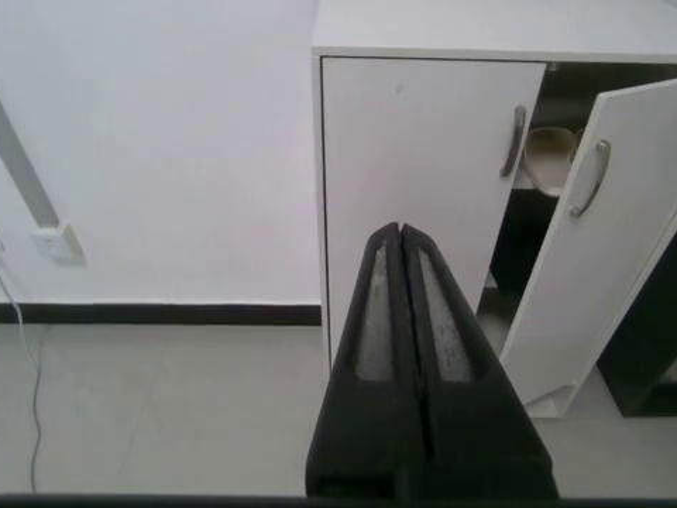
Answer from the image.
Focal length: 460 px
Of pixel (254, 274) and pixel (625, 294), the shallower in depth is pixel (625, 294).
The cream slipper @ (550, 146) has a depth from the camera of 26.5 in.
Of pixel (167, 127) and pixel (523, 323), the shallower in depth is pixel (523, 323).
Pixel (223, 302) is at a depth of 42.6 in.
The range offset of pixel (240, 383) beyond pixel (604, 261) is 16.3 in.
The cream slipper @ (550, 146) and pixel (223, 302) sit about 29.8 in from each other.
